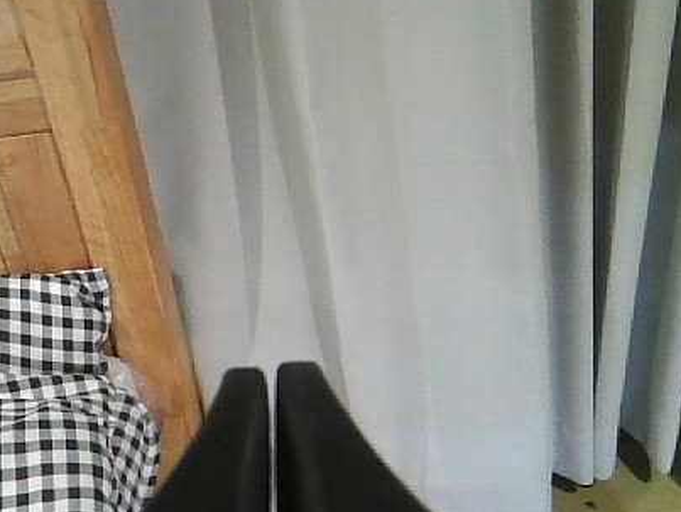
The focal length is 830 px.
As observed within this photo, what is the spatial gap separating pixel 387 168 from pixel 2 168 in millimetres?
384

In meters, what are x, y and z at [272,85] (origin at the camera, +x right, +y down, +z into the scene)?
(-0.066, -0.169, 0.819)

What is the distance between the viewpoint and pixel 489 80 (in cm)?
83.9

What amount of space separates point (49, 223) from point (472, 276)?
0.450 meters

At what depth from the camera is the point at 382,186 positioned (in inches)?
34.69

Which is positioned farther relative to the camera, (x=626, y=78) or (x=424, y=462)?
(x=424, y=462)

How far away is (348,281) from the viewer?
884 millimetres

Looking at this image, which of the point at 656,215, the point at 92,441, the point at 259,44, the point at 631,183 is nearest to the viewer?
the point at 92,441

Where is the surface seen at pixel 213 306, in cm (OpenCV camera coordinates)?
(-14.2, 5.8, 93.9)

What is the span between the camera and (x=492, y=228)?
909mm

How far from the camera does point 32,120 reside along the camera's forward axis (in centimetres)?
73.1

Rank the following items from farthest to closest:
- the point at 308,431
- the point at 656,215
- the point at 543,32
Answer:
1. the point at 656,215
2. the point at 543,32
3. the point at 308,431

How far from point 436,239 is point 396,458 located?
10.49 inches

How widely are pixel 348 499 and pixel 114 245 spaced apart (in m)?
0.743

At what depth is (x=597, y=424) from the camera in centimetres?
121.9

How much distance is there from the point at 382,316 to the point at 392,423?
0.443 feet

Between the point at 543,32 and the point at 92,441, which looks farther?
the point at 543,32

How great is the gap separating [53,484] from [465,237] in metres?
0.486

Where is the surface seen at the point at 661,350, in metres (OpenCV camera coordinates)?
(0.425, 0.125, 1.178)

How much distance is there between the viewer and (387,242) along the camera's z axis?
2.964ft

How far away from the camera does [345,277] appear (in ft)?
2.887

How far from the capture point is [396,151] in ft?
2.878

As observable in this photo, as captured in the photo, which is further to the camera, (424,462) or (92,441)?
(424,462)
